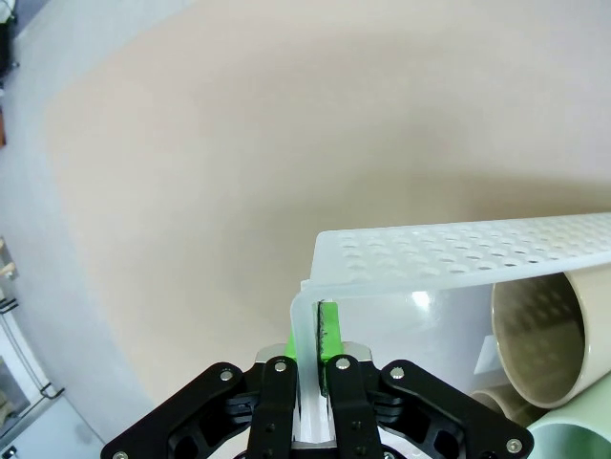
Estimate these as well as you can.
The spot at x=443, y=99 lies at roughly 8.0 in from the camera.
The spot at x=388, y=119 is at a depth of 8.6 in.
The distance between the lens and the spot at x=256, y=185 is 10.4 in.
